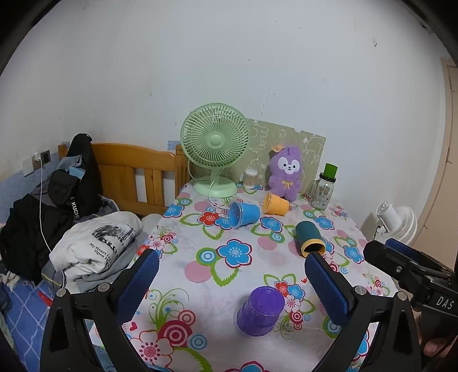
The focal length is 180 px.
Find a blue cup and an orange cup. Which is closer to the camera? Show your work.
Blue cup: pixel (242, 213), depth ≈ 46.1 cm
Orange cup: pixel (274, 204), depth ≈ 55.3 cm
Compare the depths: 46.1 < 55.3
Answer: blue cup
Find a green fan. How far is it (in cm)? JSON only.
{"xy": [215, 132], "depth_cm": 49.8}
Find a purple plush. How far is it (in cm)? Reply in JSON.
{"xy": [285, 164], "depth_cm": 66.7}
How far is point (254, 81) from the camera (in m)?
0.590
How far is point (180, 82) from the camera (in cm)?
60.4
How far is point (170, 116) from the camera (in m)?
0.677
